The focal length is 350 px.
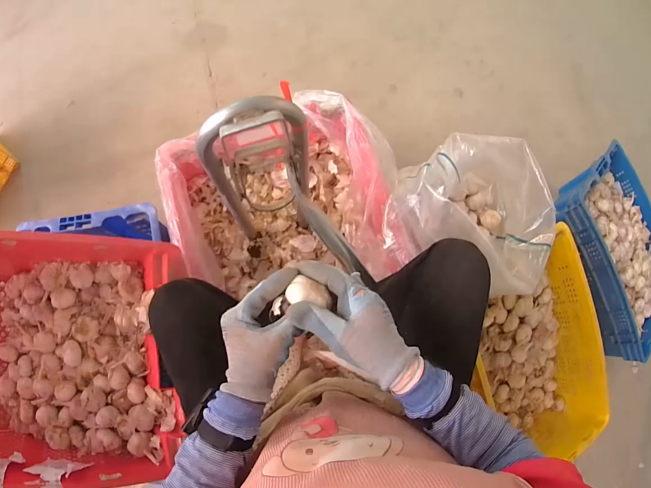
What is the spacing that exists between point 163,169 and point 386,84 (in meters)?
0.79

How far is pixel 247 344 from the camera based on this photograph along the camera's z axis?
1.107 ft

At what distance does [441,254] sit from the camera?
478 mm

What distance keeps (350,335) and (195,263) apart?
0.38 m

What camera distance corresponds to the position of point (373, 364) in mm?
339

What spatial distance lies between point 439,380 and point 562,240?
59.5 centimetres

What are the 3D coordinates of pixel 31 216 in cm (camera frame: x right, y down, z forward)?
(-95.6, -9.3, 83.5)

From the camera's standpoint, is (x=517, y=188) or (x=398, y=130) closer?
(x=517, y=188)

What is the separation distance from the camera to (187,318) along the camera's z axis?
440 mm

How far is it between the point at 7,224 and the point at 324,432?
118.9 centimetres

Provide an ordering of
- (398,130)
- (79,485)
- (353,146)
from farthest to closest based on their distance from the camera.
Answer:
(398,130) > (353,146) > (79,485)

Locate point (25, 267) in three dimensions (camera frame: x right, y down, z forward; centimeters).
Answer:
(-59.8, 5.2, 50.4)

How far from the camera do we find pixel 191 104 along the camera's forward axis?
0.99 meters

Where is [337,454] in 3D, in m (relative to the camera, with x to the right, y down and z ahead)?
(0.019, 0.179, 0.258)

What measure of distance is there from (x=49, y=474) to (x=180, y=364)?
29.7cm

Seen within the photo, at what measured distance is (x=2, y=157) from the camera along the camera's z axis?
77.0 centimetres

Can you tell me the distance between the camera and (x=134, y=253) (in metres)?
0.53

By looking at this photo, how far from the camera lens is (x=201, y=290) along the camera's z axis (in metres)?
0.45

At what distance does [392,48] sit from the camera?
3.534 feet

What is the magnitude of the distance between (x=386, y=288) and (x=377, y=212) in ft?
0.53

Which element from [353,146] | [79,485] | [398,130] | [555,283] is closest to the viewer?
[79,485]

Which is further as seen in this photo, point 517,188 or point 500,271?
point 517,188
